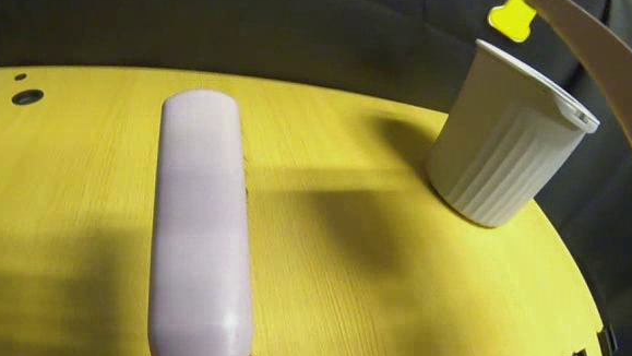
1. what depth is the surface at (465, 108) at
44.0 cm
2. What depth does the camera see the surface at (475, 318) at?
32.2 cm
3. Find which of the surface at (443, 322) and the surface at (454, 271) lies farther from the camera.
the surface at (454, 271)
4. How far is the surface at (21, 298) away from the surface at (465, 108)?
53.8 cm
5. Checking: how far is the surface at (126, 263) from my camera right now?
23.4 cm
6. depth of the surface at (264, 319)
24.6 cm
7. How far off is the surface at (126, 263) from the surface at (443, 322)?
30.1 cm
8. The surface at (21, 298) is how far from the camera?
17.1 cm
